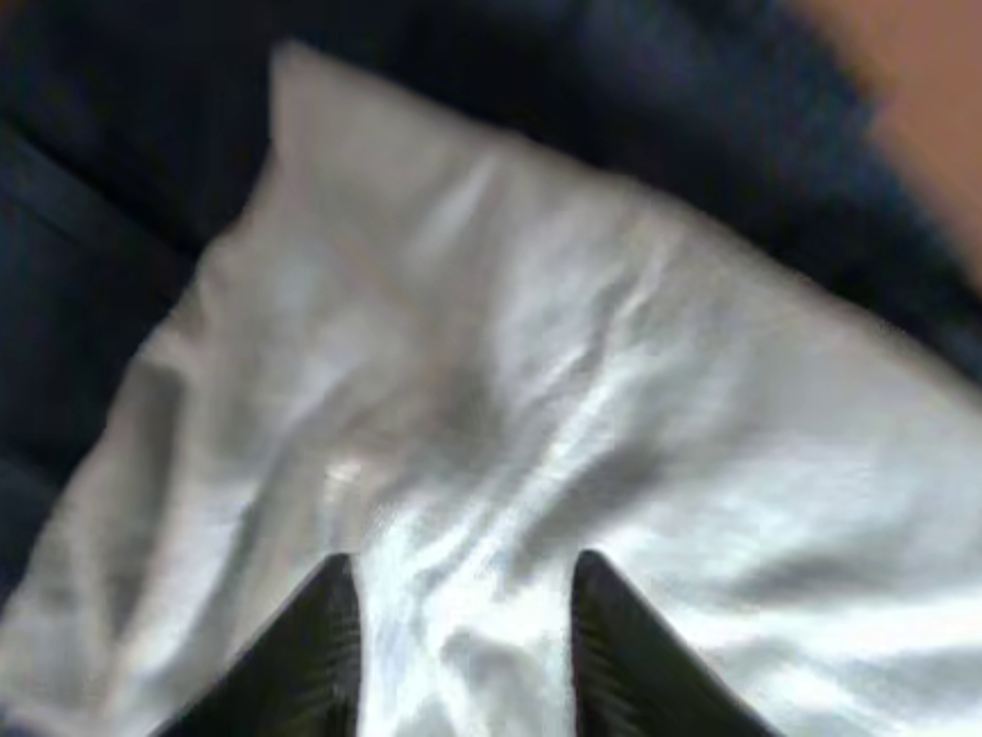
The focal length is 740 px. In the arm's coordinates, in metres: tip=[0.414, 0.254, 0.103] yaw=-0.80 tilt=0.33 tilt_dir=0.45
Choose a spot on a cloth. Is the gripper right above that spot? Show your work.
Cloth: pixel (481, 373)
Spot straight below the gripper: (428, 405)
Offset right in the image: about 0.015 m
Offset up in the image: about 0.008 m
Image right, in the arm's axes = (cos(yaw), sin(yaw)) = (cos(-0.80), sin(-0.80)) = (0.697, -0.717)
Image up, in the arm's axes = (-sin(yaw), cos(yaw)) = (0.717, 0.697)
Move = offset right * image right + offset up * image up = 0.015 * (0.697, -0.717) + 0.008 * (0.717, 0.697) = (0.016, -0.005) m
Target = tip + move = (0.414, 0.254) + (0.016, -0.005) = (0.430, 0.249) m
Length of the move = sqrt(0.016^2 + (-0.005)^2) = 0.017 m
Lined up (within 0.02 m)? 0.017 < 0.02, so yes
